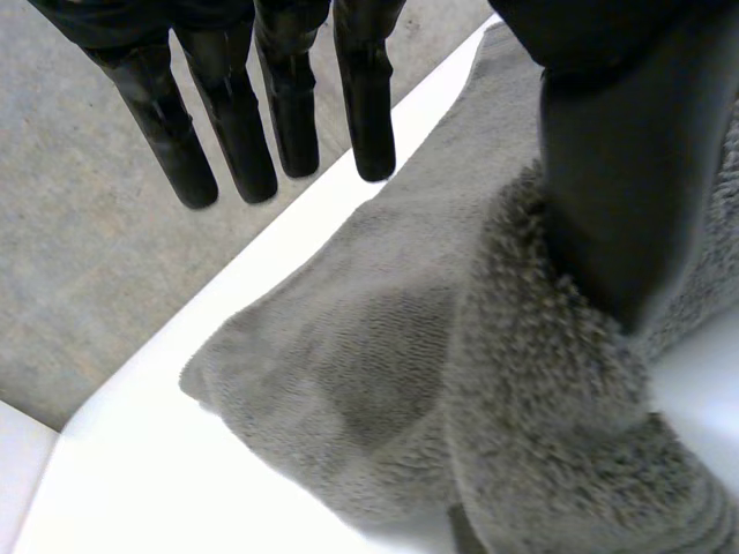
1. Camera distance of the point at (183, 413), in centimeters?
39.0cm
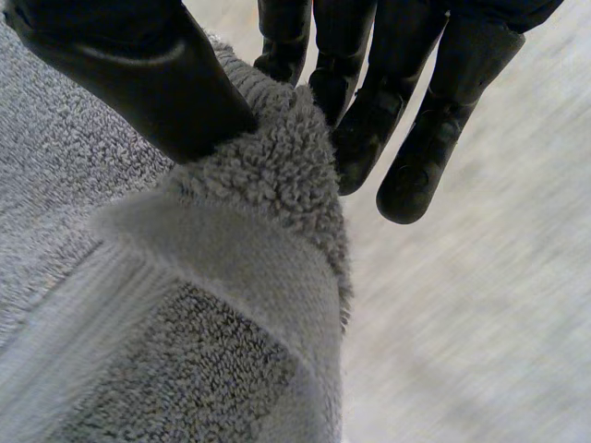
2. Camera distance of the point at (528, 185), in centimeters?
43.3cm
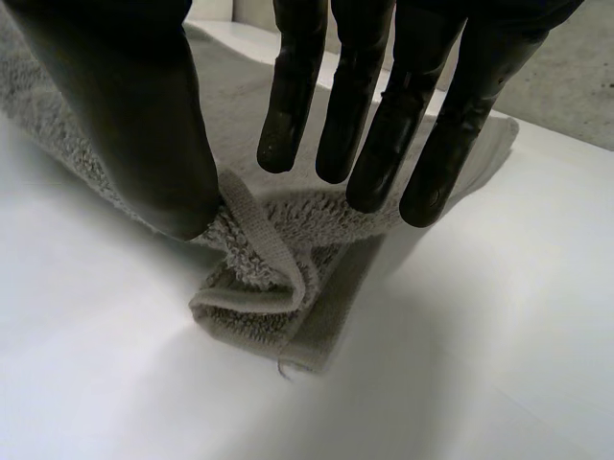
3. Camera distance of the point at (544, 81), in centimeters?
55.1cm
